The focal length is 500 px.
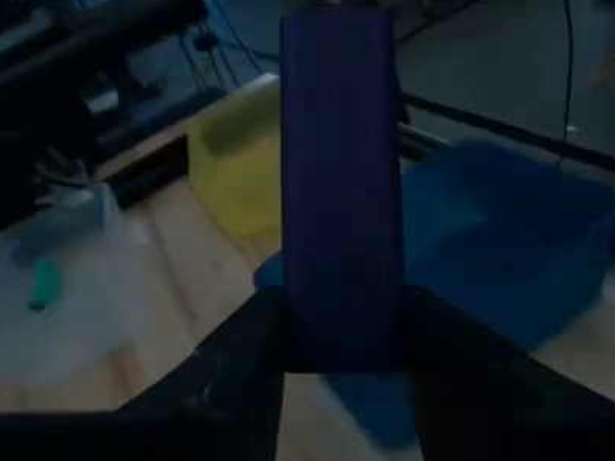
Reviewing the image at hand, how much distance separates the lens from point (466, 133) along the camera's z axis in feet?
6.657

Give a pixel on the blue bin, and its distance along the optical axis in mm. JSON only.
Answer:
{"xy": [500, 249], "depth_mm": 350}

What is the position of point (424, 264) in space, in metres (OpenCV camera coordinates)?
(0.083, 0.024, 0.358)

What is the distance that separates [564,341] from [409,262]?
0.109 metres

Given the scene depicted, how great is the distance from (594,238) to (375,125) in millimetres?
201

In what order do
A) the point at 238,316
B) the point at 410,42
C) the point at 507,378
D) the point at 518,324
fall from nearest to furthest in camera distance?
the point at 507,378 < the point at 238,316 < the point at 518,324 < the point at 410,42

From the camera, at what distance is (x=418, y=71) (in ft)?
8.388

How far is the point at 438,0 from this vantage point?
323.6 cm

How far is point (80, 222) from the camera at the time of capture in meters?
0.536

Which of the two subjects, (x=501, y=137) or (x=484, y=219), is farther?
(x=501, y=137)

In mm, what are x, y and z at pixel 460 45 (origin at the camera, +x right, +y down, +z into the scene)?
(803, -976, 2630)

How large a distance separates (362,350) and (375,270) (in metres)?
0.015

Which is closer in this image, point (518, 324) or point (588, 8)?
point (518, 324)

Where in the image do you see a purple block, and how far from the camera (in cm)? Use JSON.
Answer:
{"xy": [336, 185], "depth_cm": 9.8}

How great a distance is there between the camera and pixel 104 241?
52.7 cm

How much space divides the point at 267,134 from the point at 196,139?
0.294 ft

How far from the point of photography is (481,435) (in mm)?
67

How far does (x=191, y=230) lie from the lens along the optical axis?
0.509m

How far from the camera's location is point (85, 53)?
0.812m
